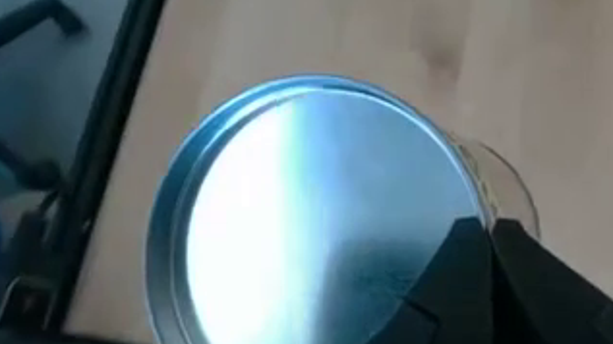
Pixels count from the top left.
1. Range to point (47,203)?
Close to 45.9 cm.
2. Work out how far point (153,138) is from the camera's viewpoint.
48.2 cm, roughly.
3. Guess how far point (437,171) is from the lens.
Somewhere near 11.5 cm.
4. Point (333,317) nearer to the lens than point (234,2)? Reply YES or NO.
YES
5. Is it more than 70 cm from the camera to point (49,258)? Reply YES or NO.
NO
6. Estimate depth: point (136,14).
Approximately 51.0 cm.
